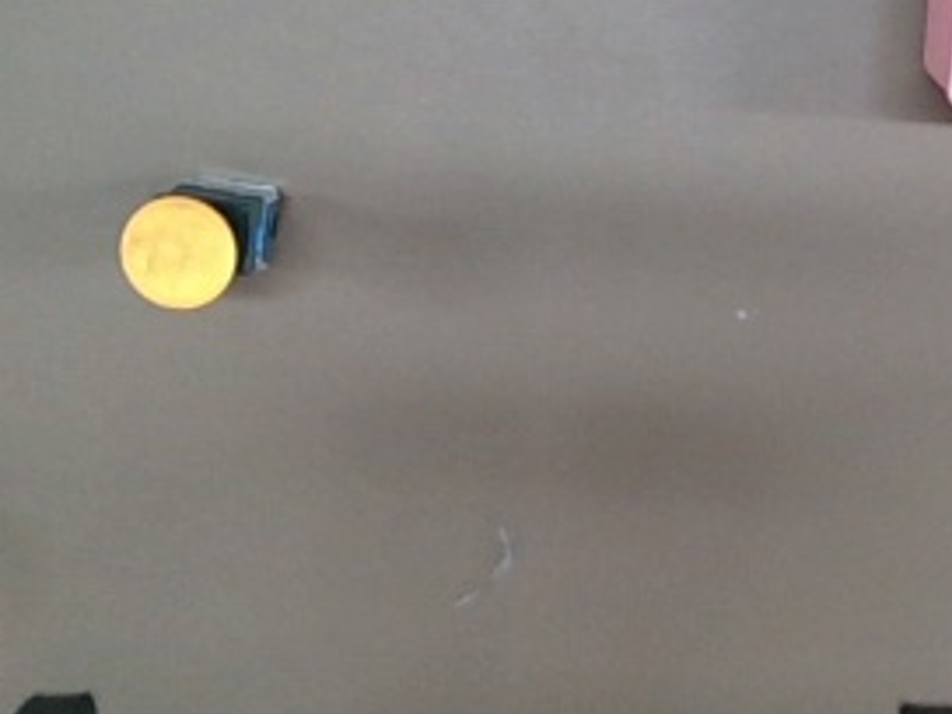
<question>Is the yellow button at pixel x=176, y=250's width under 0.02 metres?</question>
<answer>no</answer>
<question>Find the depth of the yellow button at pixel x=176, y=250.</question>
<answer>0.456 metres</answer>
